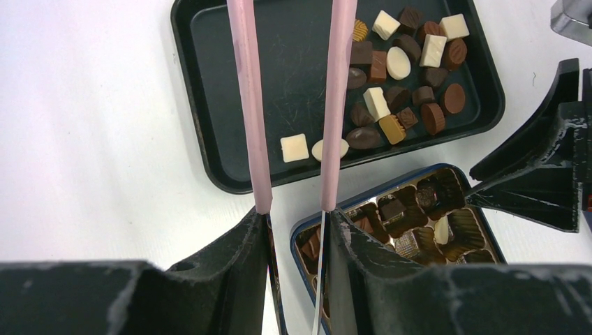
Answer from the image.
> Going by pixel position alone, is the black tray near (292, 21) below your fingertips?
no
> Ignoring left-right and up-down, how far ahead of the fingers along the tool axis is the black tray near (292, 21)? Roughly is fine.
29 centimeters
